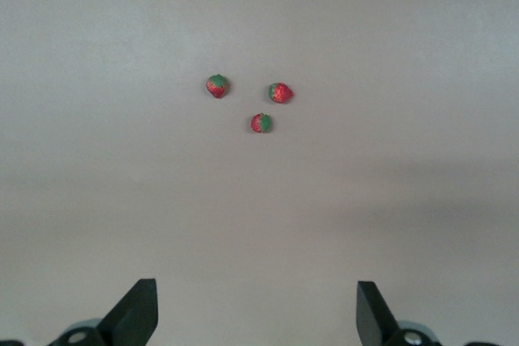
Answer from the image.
Operator: How do I reposition the tool tip sideways and up or down so it's aimed at the small red strawberry located at (279, 92)?
Robot: right 9 mm / up 129 mm
Operator: Advance the TCP 200 mm along its approach direction: would it remain short of the small red strawberry located at (279, 92)? Reply YES or NO.
Robot: YES
